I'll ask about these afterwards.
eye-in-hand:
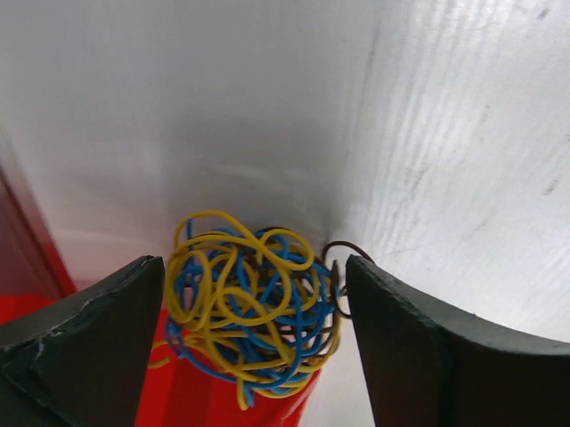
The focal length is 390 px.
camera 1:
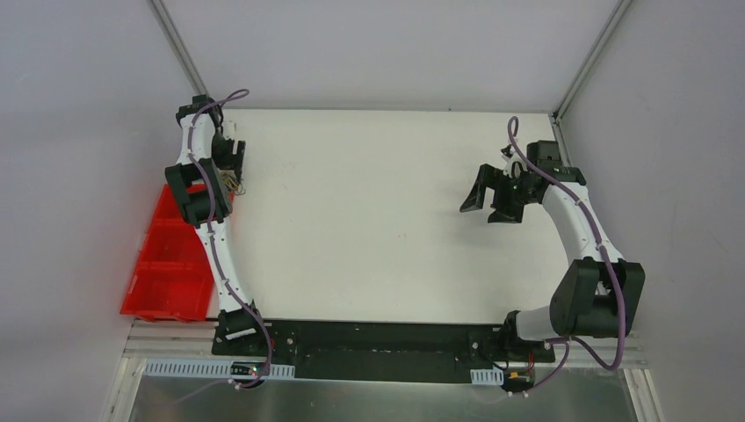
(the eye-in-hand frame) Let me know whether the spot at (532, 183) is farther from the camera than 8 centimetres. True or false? true
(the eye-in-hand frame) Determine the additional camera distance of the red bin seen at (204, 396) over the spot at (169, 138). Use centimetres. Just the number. 3.9
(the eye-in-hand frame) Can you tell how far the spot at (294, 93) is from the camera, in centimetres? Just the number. 12.0
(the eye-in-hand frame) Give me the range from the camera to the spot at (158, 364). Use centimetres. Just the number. 17.1
